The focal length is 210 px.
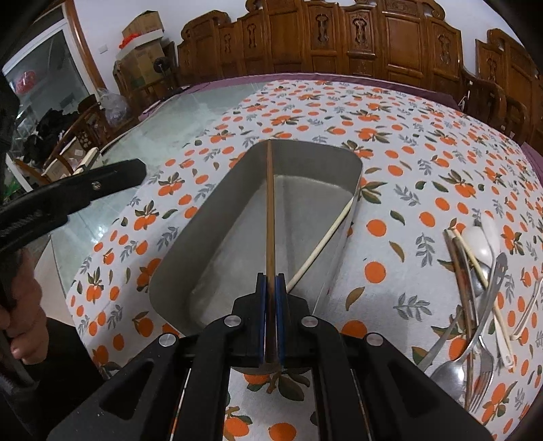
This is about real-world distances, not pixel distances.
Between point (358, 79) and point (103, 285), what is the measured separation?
47.43 inches

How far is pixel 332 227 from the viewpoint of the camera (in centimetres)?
19.9

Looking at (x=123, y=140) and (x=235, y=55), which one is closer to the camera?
(x=123, y=140)

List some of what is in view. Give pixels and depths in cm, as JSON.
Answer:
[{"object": "metal tray", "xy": [172, 268], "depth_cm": 16.0}, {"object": "brown chopstick", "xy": [270, 210], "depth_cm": 15.4}, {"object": "pale chopstick", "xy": [322, 245], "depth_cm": 18.9}, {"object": "desk", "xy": [407, 142], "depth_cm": 26.3}]

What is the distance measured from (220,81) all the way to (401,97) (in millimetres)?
1300

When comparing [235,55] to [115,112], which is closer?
[235,55]

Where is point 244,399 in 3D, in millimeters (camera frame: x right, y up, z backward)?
(-20, -134, -123)

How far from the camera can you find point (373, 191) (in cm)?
21.8

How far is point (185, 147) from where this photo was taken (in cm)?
37.2

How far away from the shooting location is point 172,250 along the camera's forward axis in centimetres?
15.7

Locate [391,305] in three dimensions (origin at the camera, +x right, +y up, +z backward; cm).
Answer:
(10.1, -6.4, -14.5)

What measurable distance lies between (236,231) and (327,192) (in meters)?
0.109

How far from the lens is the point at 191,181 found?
0.297m

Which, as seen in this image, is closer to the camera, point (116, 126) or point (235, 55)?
point (235, 55)

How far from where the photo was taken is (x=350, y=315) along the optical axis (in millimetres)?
150

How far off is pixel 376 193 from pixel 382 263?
88mm

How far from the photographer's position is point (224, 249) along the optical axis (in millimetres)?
209

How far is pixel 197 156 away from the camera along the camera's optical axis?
1.112 ft
